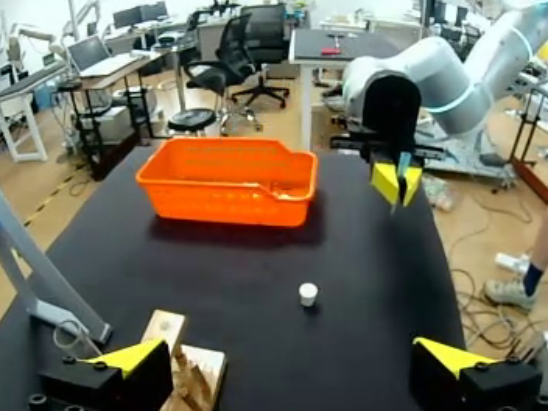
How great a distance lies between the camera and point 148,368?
88 mm

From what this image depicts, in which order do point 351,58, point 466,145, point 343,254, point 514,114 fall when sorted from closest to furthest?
1. point 343,254
2. point 351,58
3. point 466,145
4. point 514,114

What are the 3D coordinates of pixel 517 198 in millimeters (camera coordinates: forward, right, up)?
(1837, 1675, 72)

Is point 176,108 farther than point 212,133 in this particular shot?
Yes

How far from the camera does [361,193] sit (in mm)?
610

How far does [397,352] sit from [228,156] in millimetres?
445

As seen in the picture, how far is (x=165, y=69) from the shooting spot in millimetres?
4434

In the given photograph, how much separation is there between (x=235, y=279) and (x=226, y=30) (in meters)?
2.129

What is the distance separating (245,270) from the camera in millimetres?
471

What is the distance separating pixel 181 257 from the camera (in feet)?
1.620

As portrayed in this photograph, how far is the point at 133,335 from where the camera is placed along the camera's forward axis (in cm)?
38.3

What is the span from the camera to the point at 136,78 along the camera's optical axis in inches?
162.74

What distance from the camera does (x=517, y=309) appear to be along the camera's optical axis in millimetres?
1180

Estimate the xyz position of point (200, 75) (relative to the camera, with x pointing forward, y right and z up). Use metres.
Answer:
(2.161, -0.523, 0.915)

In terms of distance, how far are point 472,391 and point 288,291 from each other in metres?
0.387

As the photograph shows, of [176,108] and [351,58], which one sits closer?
[351,58]

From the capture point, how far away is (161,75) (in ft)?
14.218

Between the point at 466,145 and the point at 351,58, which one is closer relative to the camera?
the point at 351,58

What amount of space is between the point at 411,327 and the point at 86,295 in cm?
47.0

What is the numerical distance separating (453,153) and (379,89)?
6.765 feet

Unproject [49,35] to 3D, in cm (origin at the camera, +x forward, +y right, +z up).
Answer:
(190.0, -177.9, 136.5)

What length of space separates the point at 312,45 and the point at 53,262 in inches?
73.23

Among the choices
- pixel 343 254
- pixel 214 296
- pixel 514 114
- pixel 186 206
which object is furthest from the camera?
pixel 514 114
